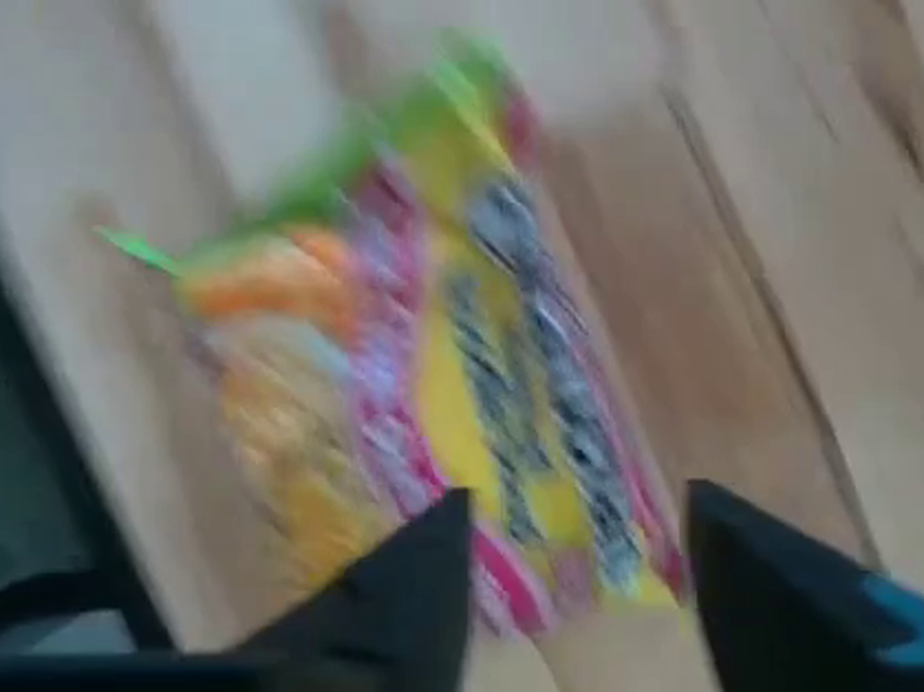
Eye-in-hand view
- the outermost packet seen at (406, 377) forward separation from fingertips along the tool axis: 9 cm
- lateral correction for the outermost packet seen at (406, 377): Left by 4 cm
